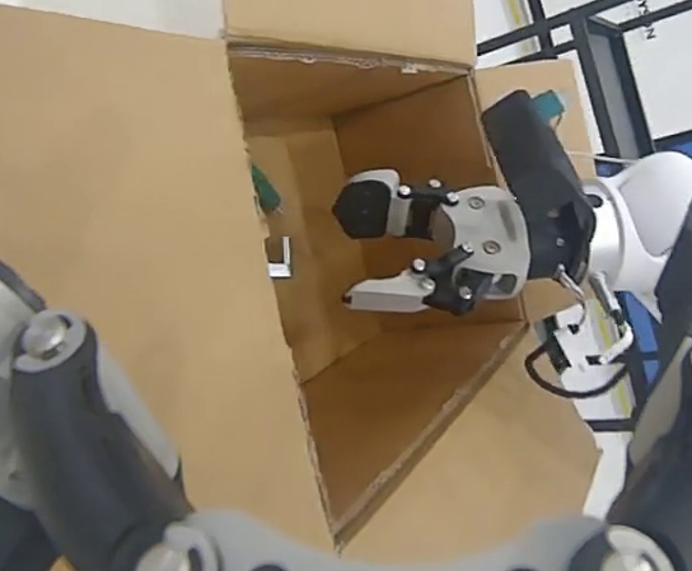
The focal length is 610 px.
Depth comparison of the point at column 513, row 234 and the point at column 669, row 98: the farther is the point at column 669, row 98.
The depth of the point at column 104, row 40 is 8.3 inches.
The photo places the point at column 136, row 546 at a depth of 2.9 inches.
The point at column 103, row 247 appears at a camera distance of 8.1 inches.
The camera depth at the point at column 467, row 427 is 15.9 inches.
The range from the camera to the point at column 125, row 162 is 8.4 inches.
